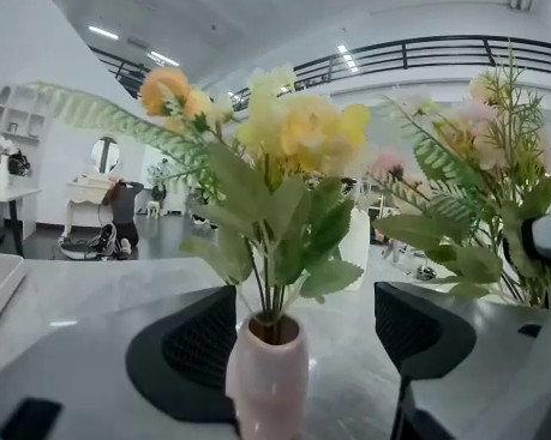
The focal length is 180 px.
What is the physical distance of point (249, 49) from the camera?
4288mm

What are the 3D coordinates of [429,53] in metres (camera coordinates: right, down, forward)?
(2.186, -2.462, 1.403)

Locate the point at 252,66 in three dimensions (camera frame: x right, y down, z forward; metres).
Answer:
(-0.978, -5.141, 4.952)

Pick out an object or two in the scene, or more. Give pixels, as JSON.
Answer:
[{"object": "yellow flowers", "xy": [283, 134]}, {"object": "small pink vase", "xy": [268, 386]}]

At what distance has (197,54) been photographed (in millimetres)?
4584

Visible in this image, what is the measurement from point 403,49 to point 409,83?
0.792m

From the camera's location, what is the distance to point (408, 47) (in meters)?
1.537

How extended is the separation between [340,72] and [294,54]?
320.0cm

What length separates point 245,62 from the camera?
15.836 ft

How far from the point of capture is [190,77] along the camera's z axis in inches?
224.82

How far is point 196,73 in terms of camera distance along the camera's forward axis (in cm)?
551.4

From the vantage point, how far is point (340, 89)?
2.032 meters

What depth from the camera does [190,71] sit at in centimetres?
538.4
